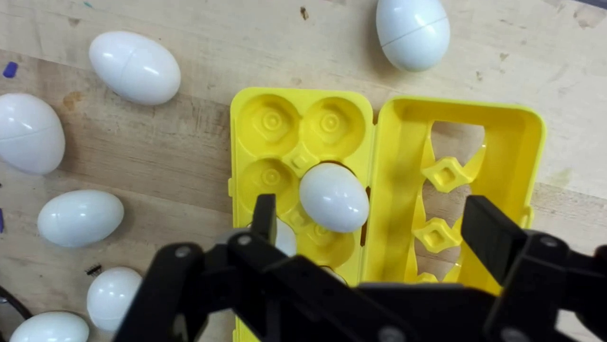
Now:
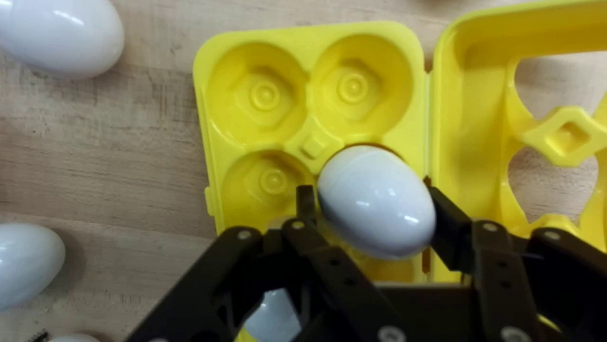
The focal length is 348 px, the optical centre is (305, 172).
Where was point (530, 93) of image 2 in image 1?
[444, 137]
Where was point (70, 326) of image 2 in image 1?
[117, 263]
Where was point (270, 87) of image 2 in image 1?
[275, 116]
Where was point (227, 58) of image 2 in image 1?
[250, 103]
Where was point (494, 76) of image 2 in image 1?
[420, 128]
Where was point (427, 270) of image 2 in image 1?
[363, 244]
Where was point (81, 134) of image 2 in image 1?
[141, 134]
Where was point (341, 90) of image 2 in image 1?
[322, 123]
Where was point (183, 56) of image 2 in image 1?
[216, 91]
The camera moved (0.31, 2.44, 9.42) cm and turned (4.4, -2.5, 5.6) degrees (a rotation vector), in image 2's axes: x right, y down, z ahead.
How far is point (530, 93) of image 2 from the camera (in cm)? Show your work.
Match in image 1: (444, 137)
Lens distortion: small
With the camera's turn undone = (444, 137) rotated by (-4.4, 2.5, -5.6) degrees = (458, 149)
Shift in x = 458 - 530 = -72 px
Pixels from centre = 458 - 305 = 153 px
Depth = (focal length * move right - pixels from centre * move ahead) / shift = (348 * 0.31 - 153 * 9.42) / (-72) = (107.88 - 1441.26) / (-72) = -1333.38 / (-72) = 18.5 cm
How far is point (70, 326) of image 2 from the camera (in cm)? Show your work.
Match in image 1: (117, 263)
Lens distortion: small
With the camera's turn undone = (117, 263) rotated by (-4.4, 2.5, -5.6) degrees = (143, 307)
Shift in x = 143 - 70 = 73 px
Pixels from centre = 143 - 305 = -162 px
Depth = (focal length * move right - pixels from centre * move ahead) / shift = (348 * 0.31 - (-162) * 9.42) / 73 = (107.88 - (-1526.04)) / 73 = 1633.92 / 73 = 22.4 cm
